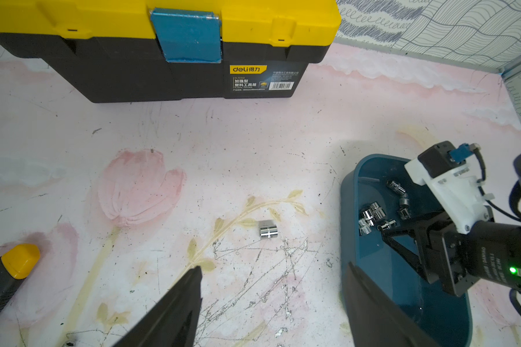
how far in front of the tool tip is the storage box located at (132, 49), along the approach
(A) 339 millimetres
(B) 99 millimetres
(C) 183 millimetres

C

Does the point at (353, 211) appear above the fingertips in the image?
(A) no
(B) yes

B

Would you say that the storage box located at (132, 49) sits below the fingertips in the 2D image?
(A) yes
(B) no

B

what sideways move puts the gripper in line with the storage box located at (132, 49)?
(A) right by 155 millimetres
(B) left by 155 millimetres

B

